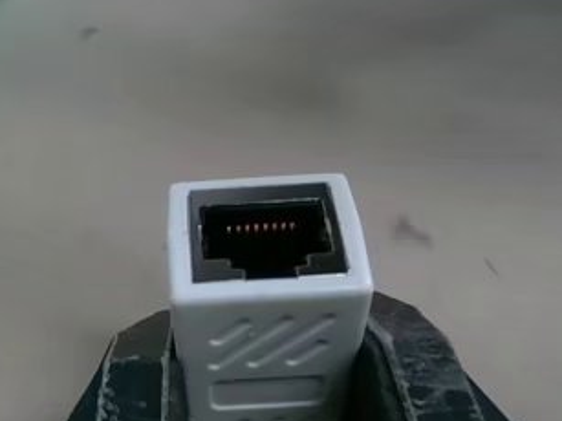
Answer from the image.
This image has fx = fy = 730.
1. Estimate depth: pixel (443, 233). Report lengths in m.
0.139
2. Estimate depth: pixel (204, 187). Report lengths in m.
0.089
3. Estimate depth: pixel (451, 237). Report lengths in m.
0.138
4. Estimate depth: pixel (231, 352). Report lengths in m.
0.078
